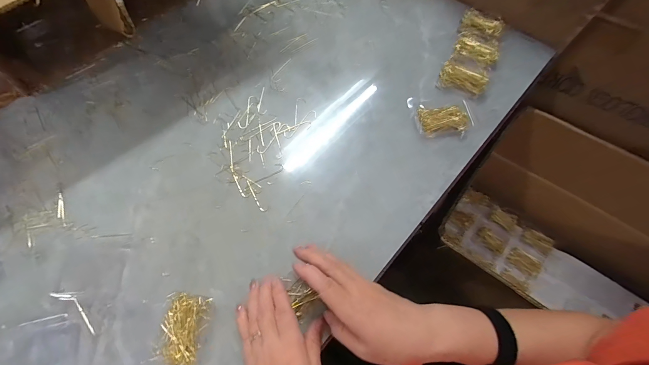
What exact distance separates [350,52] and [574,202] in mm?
593

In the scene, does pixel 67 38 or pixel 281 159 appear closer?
pixel 281 159

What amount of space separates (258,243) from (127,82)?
0.368m

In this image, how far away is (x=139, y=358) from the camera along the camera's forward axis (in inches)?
12.86

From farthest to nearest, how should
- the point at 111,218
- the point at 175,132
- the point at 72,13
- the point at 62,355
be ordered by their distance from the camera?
the point at 72,13 → the point at 175,132 → the point at 111,218 → the point at 62,355

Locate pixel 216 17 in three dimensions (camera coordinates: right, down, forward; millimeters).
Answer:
(-207, -317, 570)

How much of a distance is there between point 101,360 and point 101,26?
55.5 cm

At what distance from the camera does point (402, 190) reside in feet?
1.352

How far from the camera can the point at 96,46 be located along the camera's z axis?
1.824 feet

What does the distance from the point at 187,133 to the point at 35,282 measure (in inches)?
10.31

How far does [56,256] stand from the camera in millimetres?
380

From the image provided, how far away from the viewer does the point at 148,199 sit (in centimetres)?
41.0

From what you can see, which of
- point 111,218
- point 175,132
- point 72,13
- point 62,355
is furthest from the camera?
point 72,13

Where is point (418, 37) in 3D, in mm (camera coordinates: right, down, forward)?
(169, -262, 536)

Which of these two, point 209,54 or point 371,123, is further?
point 209,54

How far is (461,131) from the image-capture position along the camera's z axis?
44.5cm

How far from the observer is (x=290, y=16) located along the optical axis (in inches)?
22.44

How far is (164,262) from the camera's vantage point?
37.1 centimetres

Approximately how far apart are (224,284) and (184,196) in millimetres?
137

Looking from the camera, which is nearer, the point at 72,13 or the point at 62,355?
the point at 62,355

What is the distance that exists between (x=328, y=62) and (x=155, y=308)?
447mm

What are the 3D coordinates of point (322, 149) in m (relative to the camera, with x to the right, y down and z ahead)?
(-0.003, -0.049, 0.432)

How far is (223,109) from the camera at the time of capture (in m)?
0.471
